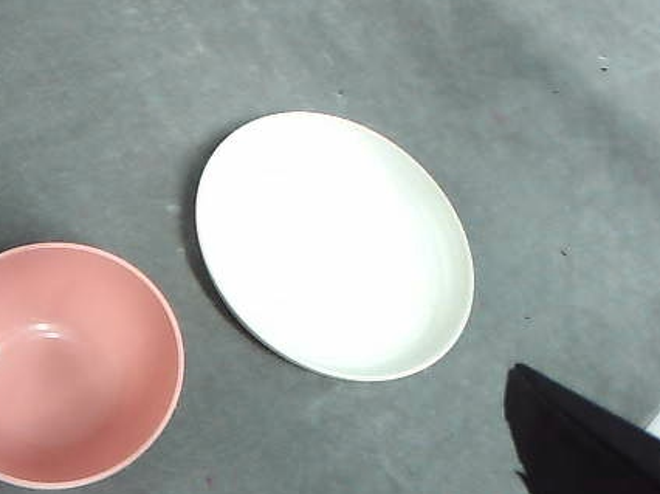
The bowl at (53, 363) lies to the gripper's left.
To center on the plate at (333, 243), the arm must translate right.
In the pointing direction, the distance still to close between the jaws and the plate is 35.3 centimetres.
